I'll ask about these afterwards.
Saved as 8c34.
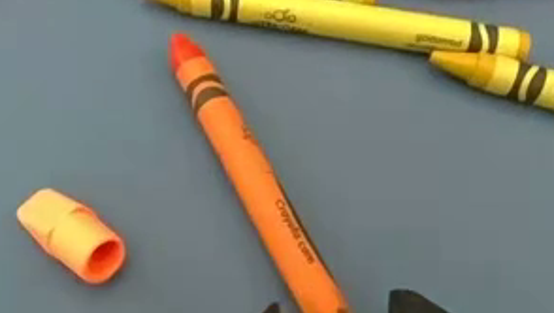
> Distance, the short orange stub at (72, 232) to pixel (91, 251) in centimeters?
0.5
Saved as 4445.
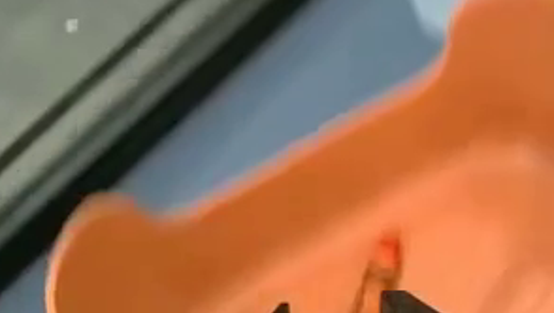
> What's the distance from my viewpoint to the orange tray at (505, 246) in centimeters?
18.1
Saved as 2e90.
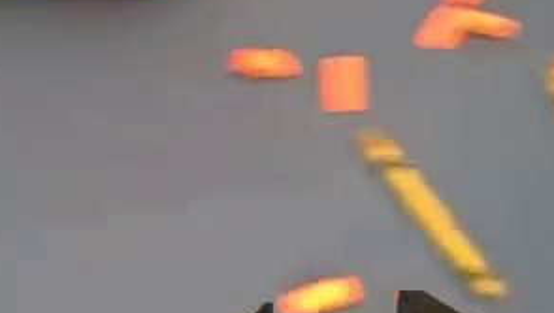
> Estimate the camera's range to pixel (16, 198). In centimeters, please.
22.8
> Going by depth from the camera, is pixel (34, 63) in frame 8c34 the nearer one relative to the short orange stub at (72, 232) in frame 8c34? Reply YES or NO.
NO
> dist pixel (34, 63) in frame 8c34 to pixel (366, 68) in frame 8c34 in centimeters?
7.5
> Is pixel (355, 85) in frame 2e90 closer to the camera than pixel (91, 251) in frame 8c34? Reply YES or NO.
NO
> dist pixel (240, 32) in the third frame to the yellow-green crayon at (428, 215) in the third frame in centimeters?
12.2
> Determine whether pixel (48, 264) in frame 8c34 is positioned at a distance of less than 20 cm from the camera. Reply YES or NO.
YES
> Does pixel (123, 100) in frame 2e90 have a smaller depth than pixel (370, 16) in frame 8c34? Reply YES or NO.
NO
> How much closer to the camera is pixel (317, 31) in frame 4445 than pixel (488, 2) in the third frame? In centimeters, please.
8.8
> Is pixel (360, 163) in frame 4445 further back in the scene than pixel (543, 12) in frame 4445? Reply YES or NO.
YES
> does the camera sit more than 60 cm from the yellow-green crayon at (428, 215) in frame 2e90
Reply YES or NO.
NO
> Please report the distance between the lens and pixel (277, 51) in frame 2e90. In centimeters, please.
28.7
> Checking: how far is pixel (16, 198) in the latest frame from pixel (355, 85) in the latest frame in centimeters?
16.0
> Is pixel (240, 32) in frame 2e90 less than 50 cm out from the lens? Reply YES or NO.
YES
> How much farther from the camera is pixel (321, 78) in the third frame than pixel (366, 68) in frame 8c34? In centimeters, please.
15.0
